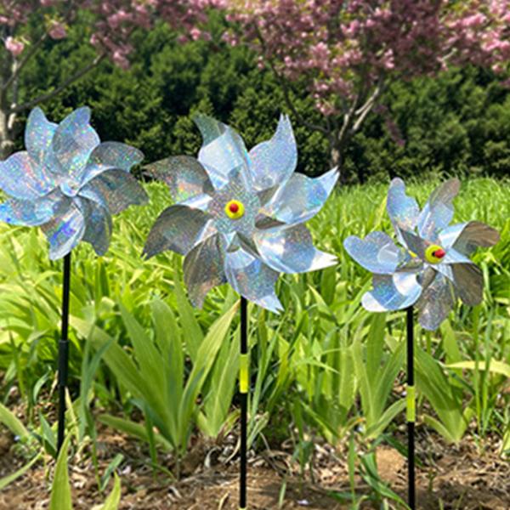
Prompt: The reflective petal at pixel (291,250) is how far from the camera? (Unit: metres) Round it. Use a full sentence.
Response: The distance between the camera and the reflective petal at pixel (291,250) comes out to 1.5m.

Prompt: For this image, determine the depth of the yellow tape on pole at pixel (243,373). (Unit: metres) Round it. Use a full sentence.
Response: In camera coordinates, the yellow tape on pole at pixel (243,373) has a depth of 1.5m.

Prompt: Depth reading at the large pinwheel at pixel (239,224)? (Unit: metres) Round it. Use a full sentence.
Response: Seen from the camera, the large pinwheel at pixel (239,224) lies at a depth of 1.5m.

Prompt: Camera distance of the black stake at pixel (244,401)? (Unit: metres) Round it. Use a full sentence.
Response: Seen from the camera, the black stake at pixel (244,401) lies at a depth of 1.5m.

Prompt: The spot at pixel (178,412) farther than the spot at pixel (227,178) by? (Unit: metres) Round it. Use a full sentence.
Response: Measured from the camera, the spot at pixel (178,412) sits behind the spot at pixel (227,178) by 0.3m.

